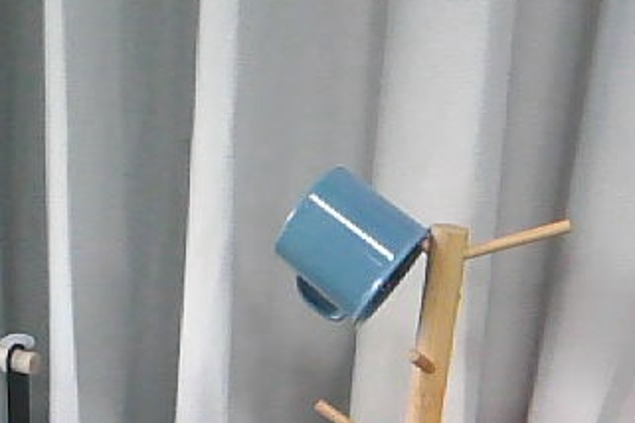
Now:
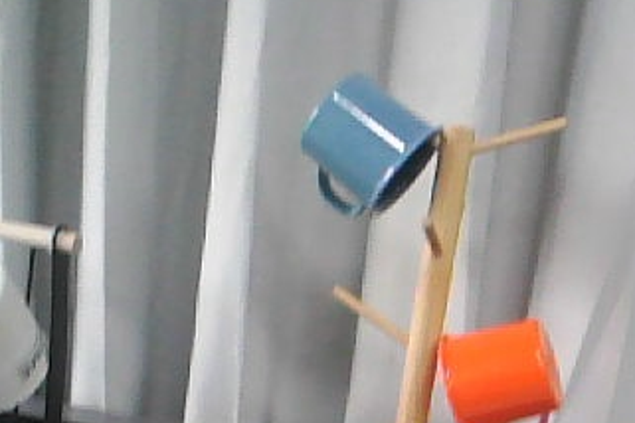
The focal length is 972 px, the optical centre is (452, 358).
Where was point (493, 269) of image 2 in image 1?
[493, 355]
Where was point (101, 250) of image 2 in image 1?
[71, 339]
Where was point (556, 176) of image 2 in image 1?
[560, 258]
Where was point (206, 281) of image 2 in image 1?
[185, 370]
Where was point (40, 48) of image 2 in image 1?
out of view
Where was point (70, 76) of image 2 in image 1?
[26, 152]
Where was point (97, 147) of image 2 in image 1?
[59, 232]
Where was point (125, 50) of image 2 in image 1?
[84, 127]
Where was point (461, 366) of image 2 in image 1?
out of view
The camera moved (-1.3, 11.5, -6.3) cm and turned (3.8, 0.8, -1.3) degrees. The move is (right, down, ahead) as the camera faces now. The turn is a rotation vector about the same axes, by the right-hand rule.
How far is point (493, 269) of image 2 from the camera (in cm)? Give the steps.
In image 1: (493, 355)
Lens distortion: small
With the camera's turn undone = (493, 355) rotated by (-3.8, -0.8, 1.3) degrees = (479, 420)
Parallax in y = 420 - 269 = 151 px
Pixels from centre = 420 - 358 = 62 px
Depth = (focal length * move down - pixels from centre * move ahead) / parallax = (972 * 11.5 - 62 * (-6.3)) / 151 = (11178 - (-390.6)) / 151 = 11568.6 / 151 = 76.6 cm
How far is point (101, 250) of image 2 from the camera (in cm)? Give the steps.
In image 1: (71, 339)
Lens distortion: small
With the camera's turn undone = (71, 339) rotated by (-3.8, -0.8, 1.3) degrees = (55, 395)
Parallax in y = 395 - 250 = 145 px
Pixels from centre = 395 - 358 = 37 px
Depth = (focal length * move down - pixels from centre * move ahead) / parallax = (972 * 11.5 - 37 * (-6.3)) / 145 = (11178 - (-233.1)) / 145 = 11411.1 / 145 = 78.7 cm
